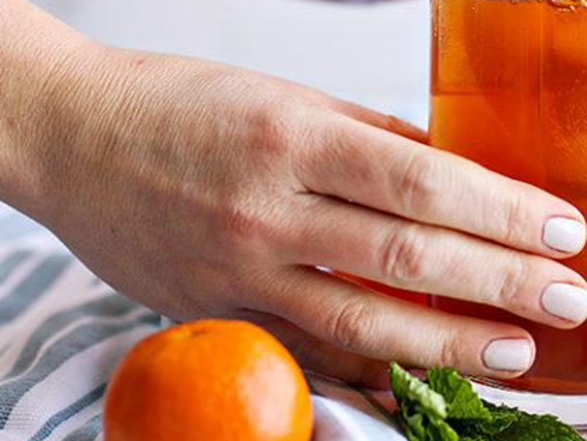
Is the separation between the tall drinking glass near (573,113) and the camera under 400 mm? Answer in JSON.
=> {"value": false}
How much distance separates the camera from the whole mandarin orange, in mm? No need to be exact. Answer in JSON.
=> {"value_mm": 589}
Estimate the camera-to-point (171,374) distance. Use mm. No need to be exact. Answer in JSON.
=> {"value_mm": 595}
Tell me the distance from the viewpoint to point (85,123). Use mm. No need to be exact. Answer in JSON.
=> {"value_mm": 651}
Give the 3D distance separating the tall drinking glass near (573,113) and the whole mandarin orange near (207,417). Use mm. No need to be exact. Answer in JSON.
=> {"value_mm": 132}
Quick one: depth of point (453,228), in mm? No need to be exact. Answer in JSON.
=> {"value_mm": 633}
